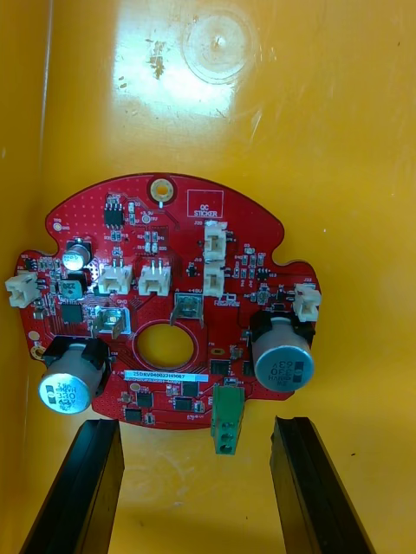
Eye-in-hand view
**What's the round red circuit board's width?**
8.8 centimeters

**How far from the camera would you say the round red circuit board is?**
9.5 centimeters

